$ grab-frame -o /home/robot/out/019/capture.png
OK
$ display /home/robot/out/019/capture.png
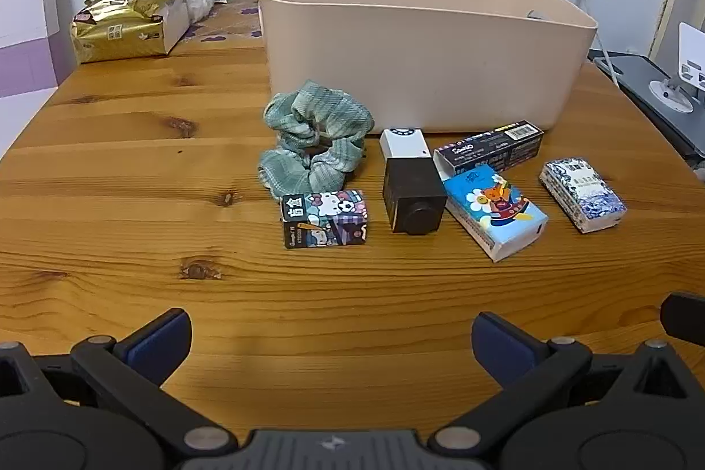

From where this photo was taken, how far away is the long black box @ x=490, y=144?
320 mm
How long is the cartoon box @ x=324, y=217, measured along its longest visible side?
52 mm
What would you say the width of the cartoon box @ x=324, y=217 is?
35 mm
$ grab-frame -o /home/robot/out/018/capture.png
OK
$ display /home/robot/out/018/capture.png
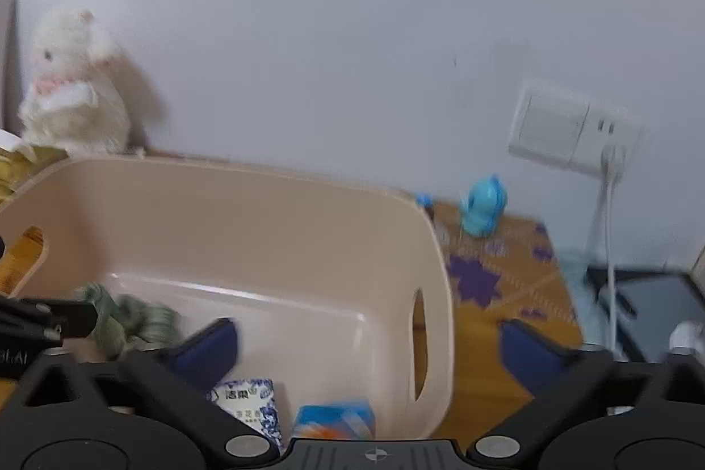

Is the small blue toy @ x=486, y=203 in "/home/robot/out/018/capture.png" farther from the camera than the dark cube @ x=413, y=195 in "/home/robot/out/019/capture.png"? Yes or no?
yes
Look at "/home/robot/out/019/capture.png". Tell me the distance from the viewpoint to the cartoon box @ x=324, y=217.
256 mm
